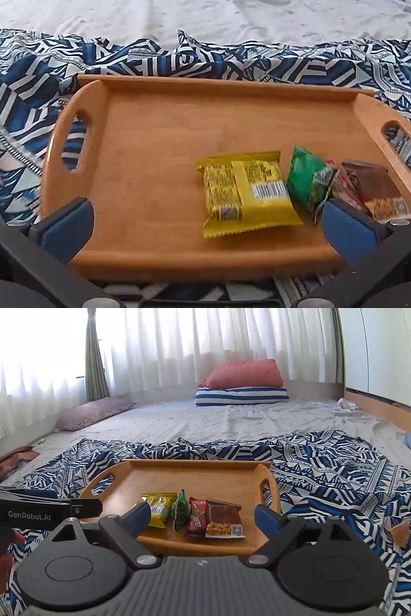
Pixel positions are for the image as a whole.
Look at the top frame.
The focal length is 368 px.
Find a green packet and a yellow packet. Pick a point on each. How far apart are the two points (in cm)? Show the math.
Green packet: pixel (309, 183), depth ≈ 27.9 cm
Yellow packet: pixel (244, 195), depth ≈ 27.3 cm
Offset in the image plane ≈ 5.2 cm
Depth offset = 27.9 − 27.3 = 0.6 cm
Straight-line distance = √(offset in the image plane² + depth offset²) = √(5.2² + 0.6²) = 5.2 cm
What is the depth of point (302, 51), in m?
0.594
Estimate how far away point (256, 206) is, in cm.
26.6
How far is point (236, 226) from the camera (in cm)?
25.7
